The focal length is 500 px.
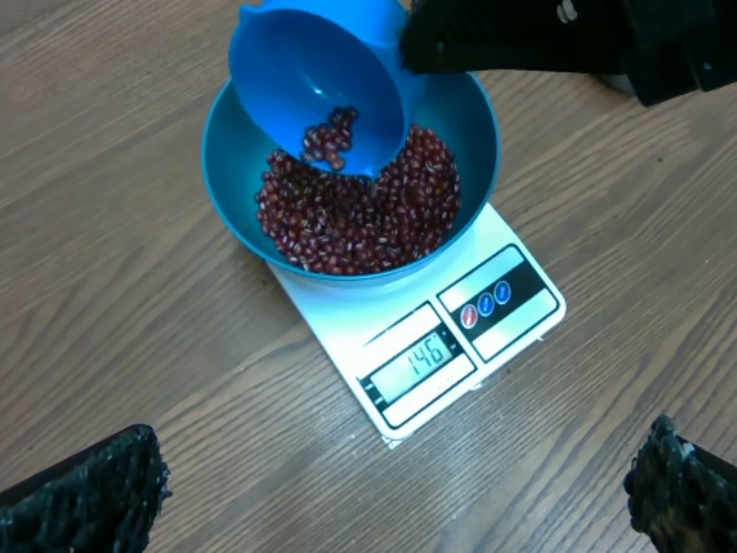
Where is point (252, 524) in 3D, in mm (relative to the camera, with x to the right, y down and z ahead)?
(-70, 152, 309)

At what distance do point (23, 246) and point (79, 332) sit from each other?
0.085 metres

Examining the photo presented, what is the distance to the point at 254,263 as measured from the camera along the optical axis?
0.369 metres

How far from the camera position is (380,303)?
330 millimetres

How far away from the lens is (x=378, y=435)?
32.3 centimetres

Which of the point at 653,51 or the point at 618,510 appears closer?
the point at 653,51

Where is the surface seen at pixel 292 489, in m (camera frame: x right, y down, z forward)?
(-0.047, 0.133, 0.315)

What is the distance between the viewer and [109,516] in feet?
0.279

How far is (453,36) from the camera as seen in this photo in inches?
6.66

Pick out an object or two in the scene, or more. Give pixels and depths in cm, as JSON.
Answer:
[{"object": "scoop", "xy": [313, 69], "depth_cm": 23.1}, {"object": "white scale", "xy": [505, 331], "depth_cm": 32.7}, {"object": "blue bowl", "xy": [476, 143], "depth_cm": 30.6}]

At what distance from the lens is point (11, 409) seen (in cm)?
34.2

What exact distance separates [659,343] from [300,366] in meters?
0.249

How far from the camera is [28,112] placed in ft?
1.395

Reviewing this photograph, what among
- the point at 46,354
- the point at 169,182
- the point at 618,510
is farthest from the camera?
the point at 169,182

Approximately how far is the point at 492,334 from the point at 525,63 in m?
0.201

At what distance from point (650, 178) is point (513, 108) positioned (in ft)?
0.403

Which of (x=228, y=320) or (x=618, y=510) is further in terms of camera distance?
(x=228, y=320)

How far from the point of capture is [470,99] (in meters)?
0.299
